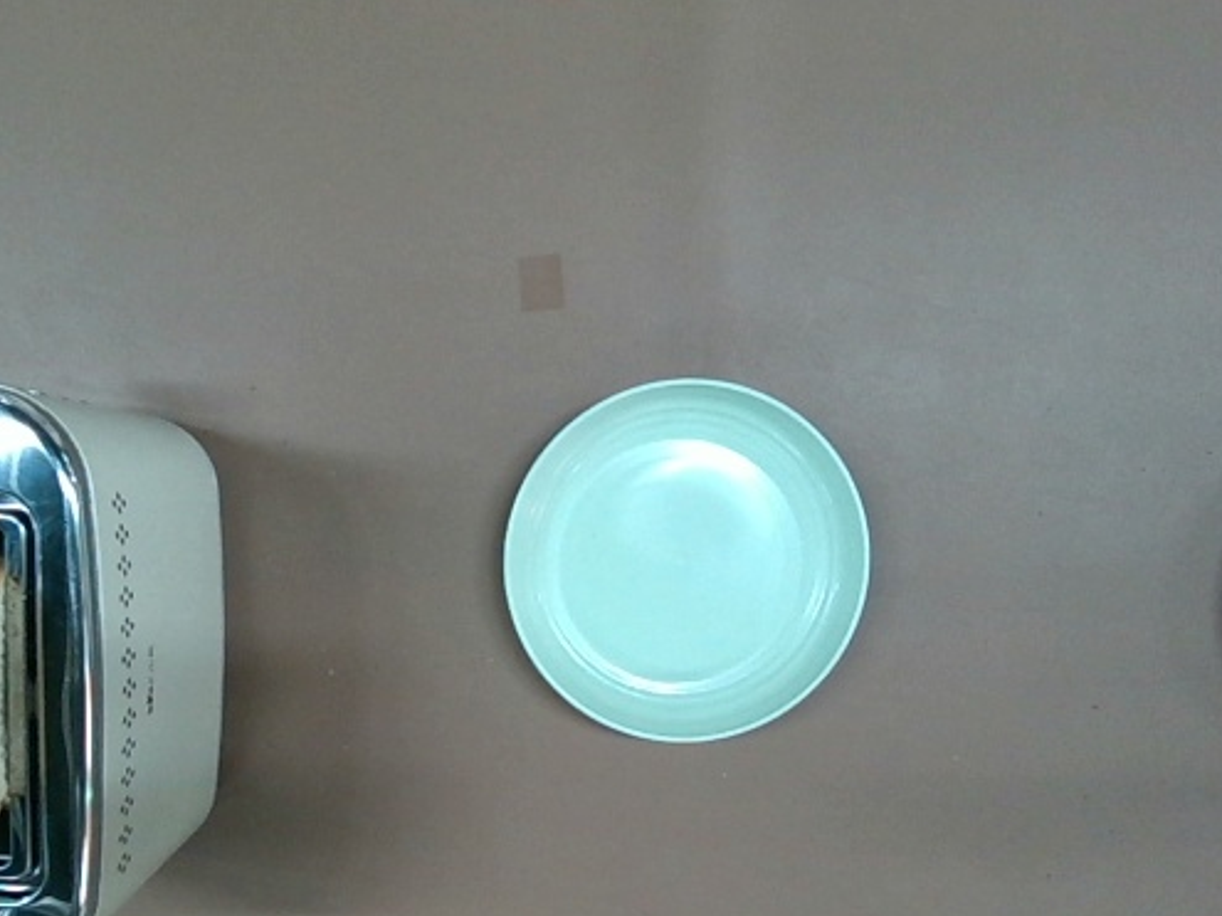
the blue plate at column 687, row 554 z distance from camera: 53.7 centimetres
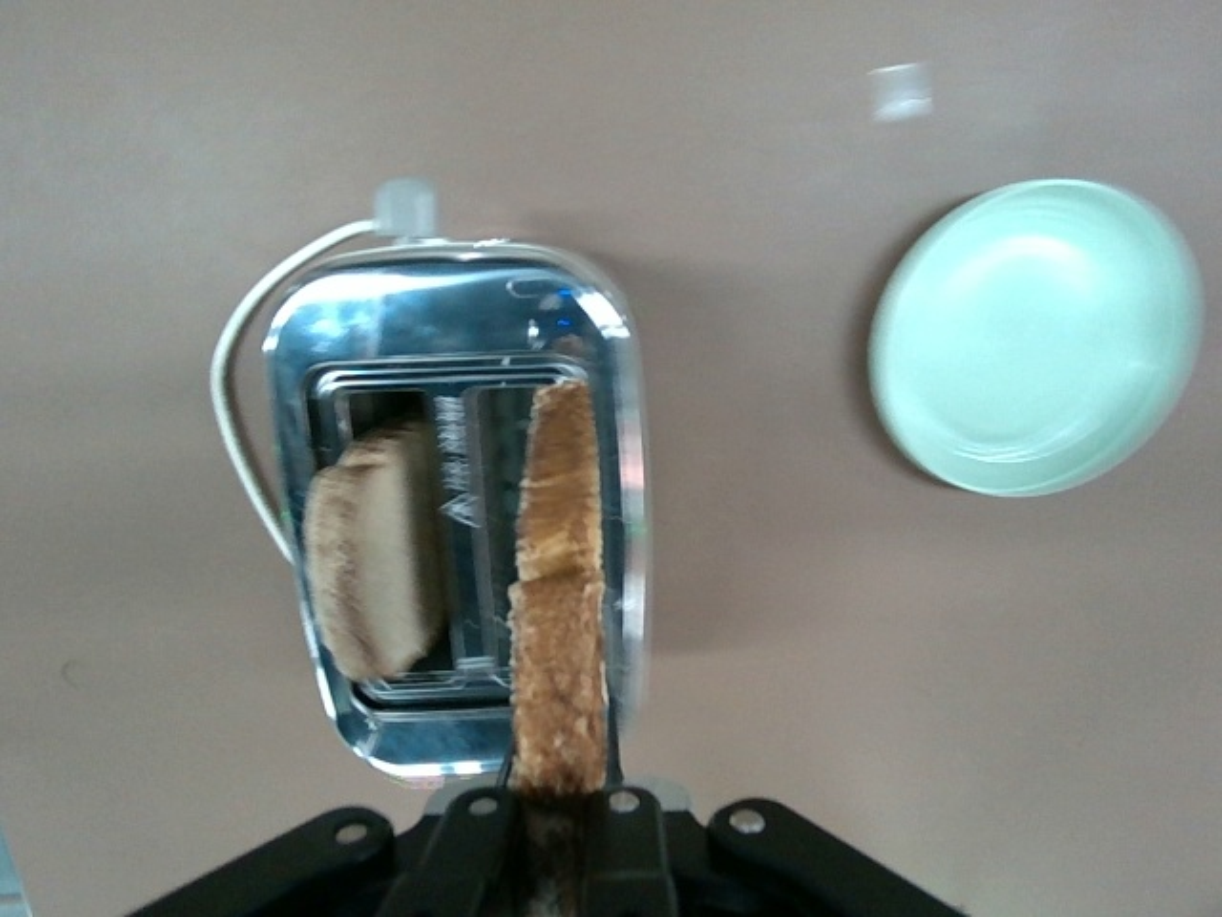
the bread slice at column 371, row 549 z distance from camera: 28.6 centimetres
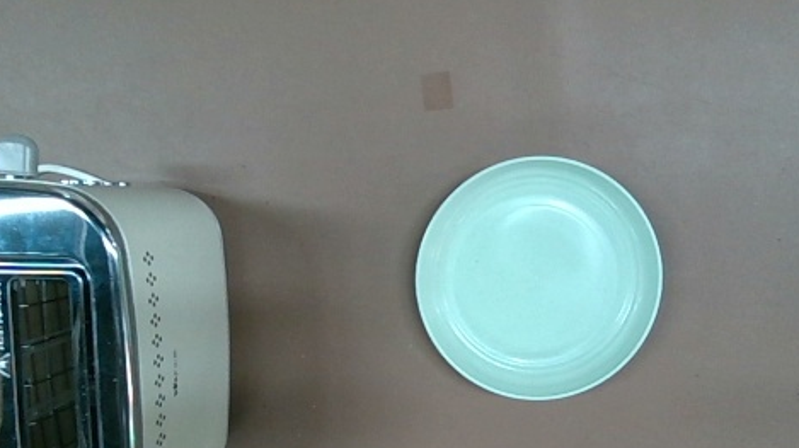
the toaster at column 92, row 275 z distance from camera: 37.9 centimetres
